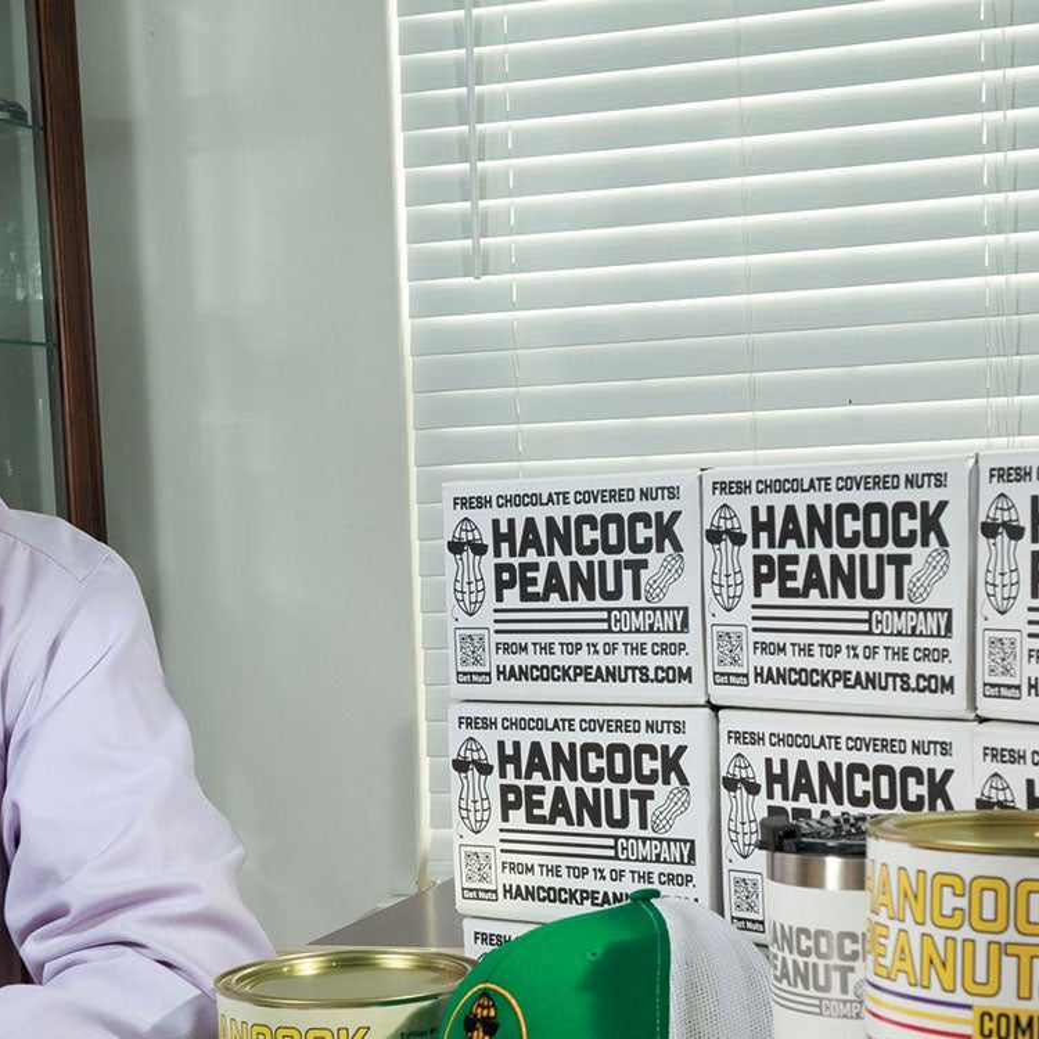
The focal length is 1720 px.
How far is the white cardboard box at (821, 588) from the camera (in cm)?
81.3
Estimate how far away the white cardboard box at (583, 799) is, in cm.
87.4
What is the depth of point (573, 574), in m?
0.888
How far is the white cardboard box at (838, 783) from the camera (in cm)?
80.9
